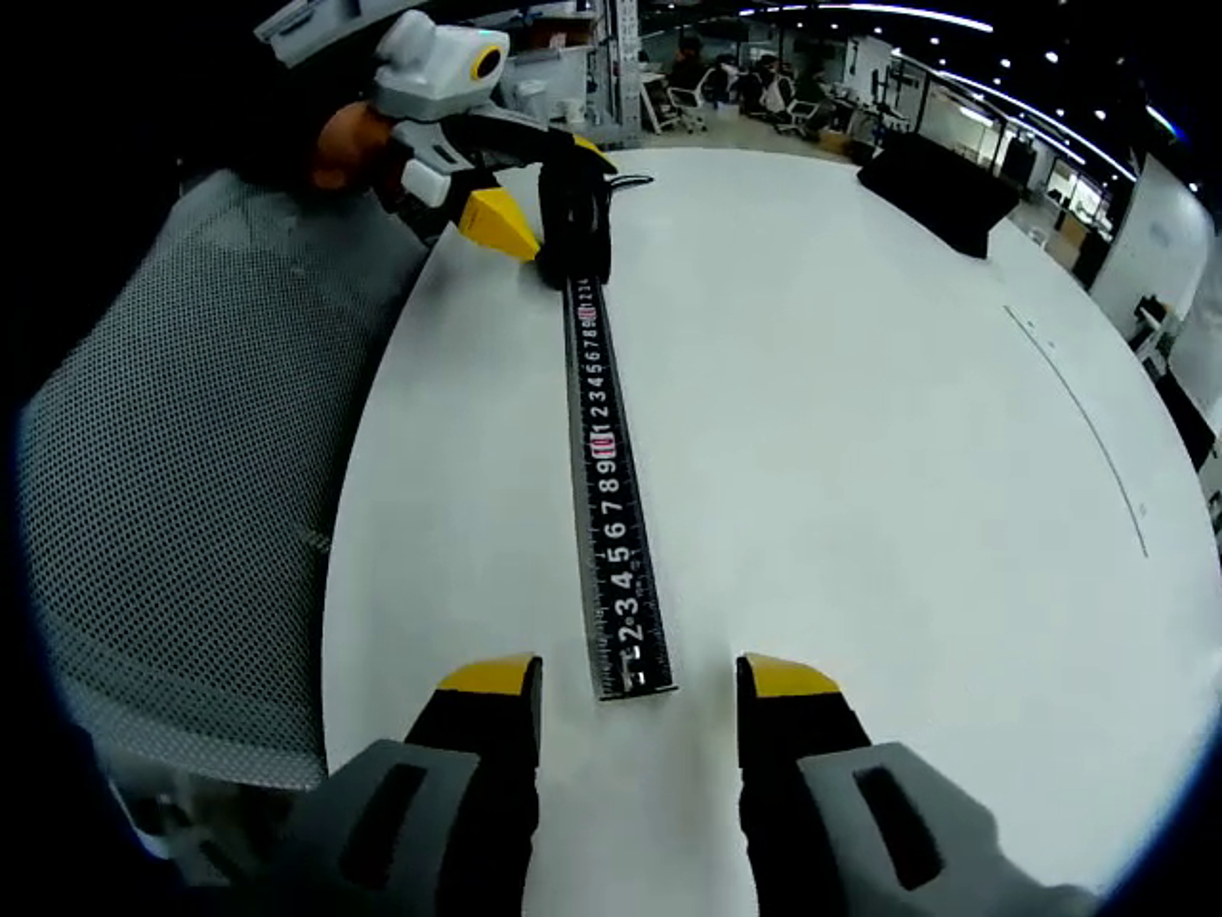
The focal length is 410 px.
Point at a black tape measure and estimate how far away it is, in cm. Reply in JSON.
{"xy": [631, 658], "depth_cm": 12.5}
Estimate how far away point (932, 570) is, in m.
0.144
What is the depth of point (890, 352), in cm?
21.8
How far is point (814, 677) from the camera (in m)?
0.084
